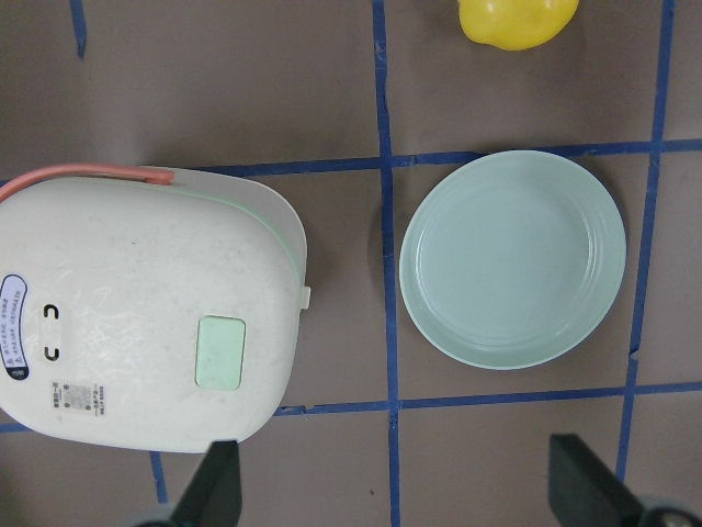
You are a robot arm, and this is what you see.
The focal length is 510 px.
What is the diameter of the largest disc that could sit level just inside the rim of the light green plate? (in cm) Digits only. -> 18.6
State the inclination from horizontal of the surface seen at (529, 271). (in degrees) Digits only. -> 2
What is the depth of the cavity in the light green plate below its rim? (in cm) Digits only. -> 1.3
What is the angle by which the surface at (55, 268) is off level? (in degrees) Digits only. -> 6
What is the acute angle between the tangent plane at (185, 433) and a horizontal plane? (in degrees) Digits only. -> 15
